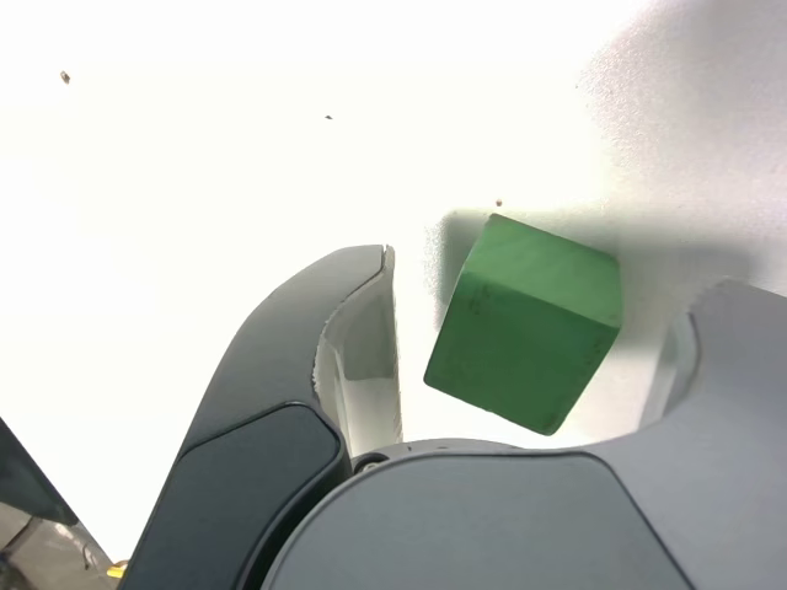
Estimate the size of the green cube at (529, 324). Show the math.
Physical span ≈ 5.2 cm
Endpoints: (493, 410), (566, 240)
Span in pixels = sqrt((566 - 493)^2 + (410 - 240)^2) = 185 px
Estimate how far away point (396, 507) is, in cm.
5.6
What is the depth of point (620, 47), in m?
0.112
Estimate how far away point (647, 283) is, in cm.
13.8
